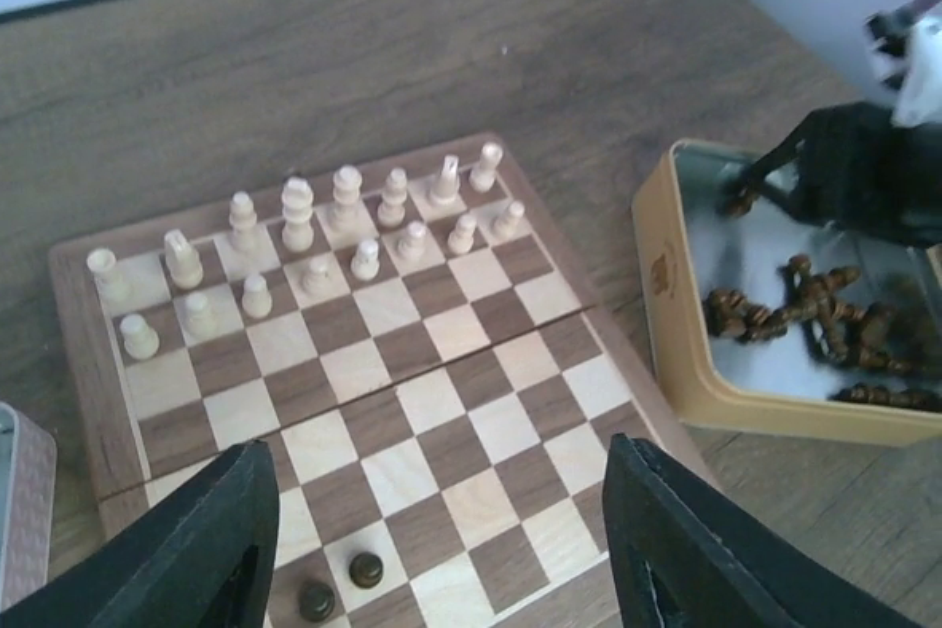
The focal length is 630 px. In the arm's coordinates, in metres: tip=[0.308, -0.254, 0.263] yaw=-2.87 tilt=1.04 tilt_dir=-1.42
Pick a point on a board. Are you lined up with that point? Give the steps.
Board: at (437, 405)
Going straight down, the gripper lands at: (349, 604)
Gap right in the image ≈ 0.040 m
Gap up in the image ≈ 0.094 m
Image right, in the arm's axes = (cos(yaw), sin(yaw)) = (cos(-2.87), sin(-2.87)) = (-0.963, -0.268)
Image up, in the arm's axes = (-sin(yaw), cos(yaw)) = (0.268, -0.963)
Move = gap right × image right + gap up × image up = 0.040 × (-0.963, -0.268) + 0.094 × (0.268, -0.963) = (-0.013, -0.101) m
Goal = tip + move = (0.308, -0.254) + (-0.013, -0.101) = (0.295, -0.355) m
Length of the move = √((-0.013)² + (-0.101)²) = 0.102 m
Lined up (within 0.02 m)? 0.102 ≥ 0.02, so no
